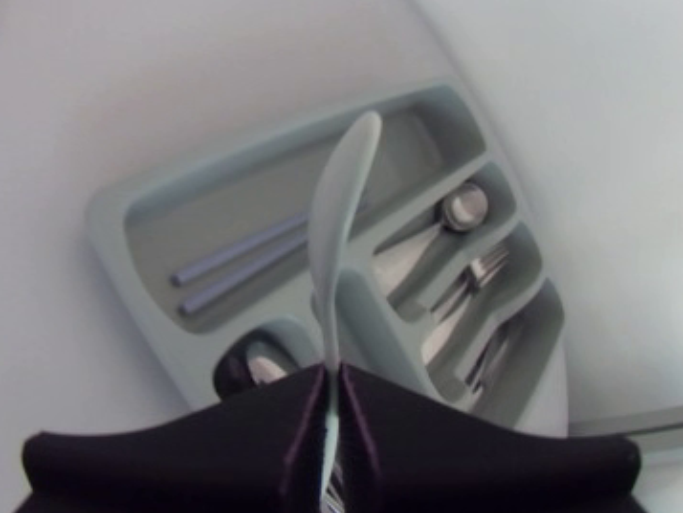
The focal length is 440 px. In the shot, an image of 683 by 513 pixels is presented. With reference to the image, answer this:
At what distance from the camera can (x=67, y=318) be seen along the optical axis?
17.8 centimetres

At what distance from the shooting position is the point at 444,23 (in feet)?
1.79

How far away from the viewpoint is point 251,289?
0.780 feet

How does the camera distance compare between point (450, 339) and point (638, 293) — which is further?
point (638, 293)

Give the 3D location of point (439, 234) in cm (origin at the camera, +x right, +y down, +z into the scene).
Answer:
(8.8, -2.0, 38.6)

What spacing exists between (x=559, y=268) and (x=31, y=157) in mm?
693

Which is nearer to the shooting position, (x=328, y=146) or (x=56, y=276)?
(x=56, y=276)

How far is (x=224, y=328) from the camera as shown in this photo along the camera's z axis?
0.19 meters

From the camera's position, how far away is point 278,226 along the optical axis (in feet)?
0.90

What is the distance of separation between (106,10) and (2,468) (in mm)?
279

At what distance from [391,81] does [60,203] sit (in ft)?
1.14

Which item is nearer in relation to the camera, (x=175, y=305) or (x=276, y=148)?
(x=175, y=305)

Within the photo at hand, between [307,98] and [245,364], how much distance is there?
0.721 ft

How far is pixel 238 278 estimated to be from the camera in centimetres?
24.2

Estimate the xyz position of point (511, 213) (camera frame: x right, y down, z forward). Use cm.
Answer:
(16.4, -4.2, 39.6)

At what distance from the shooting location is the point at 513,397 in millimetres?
342

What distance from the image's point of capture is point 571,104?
508mm

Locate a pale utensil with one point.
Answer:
(351, 188)
